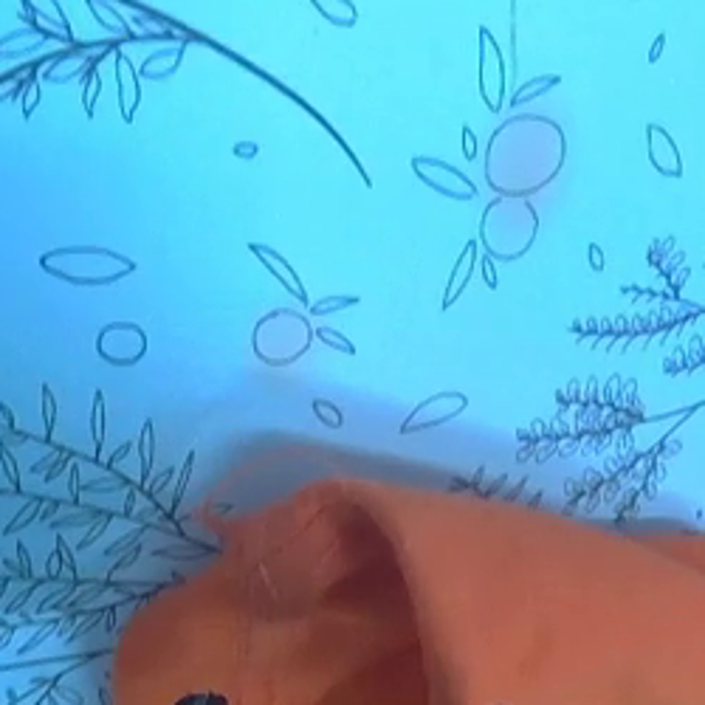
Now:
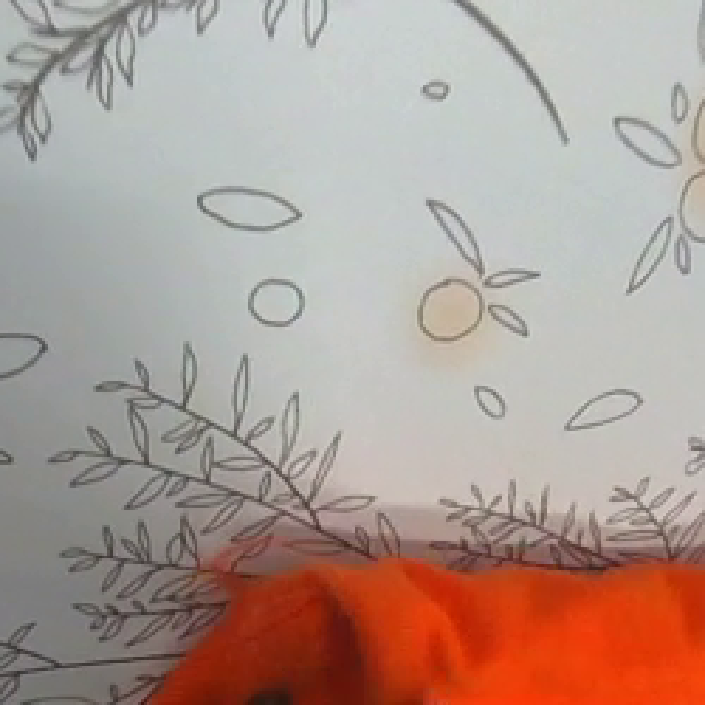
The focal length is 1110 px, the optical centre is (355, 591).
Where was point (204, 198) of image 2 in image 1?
[45, 259]
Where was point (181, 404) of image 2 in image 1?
[45, 438]
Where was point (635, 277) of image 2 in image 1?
[448, 294]
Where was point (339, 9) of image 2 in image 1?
[150, 89]
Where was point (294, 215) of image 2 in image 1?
[129, 267]
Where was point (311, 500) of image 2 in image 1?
[173, 512]
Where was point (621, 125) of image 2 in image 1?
[418, 165]
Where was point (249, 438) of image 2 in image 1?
[110, 462]
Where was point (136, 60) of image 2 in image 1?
out of view
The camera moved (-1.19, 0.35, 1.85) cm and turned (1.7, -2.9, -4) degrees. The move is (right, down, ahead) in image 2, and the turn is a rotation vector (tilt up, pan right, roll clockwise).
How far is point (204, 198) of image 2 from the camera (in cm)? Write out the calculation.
In image 1: (45, 259)
Lens distortion: small
Without the rotation = (45, 259) rotated by (-1.7, 2.9, 4) degrees = (129, 280)
Parallax in y = 280 − 198 = 82 px
Pixels from centre = 280 − 591 = -311 px
Depth = (focal length × move down − pixels from centre × move ahead) ÷ parallax = (1110 × 0.35 − (-311) × 1.85) ÷ 82 = (388.5 − (-575.35)) ÷ 82 = 963.85 ÷ 82 = 11.8 cm
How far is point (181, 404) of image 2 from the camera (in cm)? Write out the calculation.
In image 1: (45, 438)
Lens distortion: small
Without the rotation = (45, 438) rotated by (-1.7, 2.9, 4) degrees = (116, 454)
Parallax in x = 116 − 181 = -65 px
Pixels from centre = 116 − 355 = -239 px
Depth = (focal length × move right − pixels from centre × move ahead) ÷ parallax = (1110 × (-1.19) − (-239) × 1.85) ÷ (-65) = (-1320.9 − (-442.15)) ÷ (-65) = -878.75 ÷ (-65) = 13.5 cm
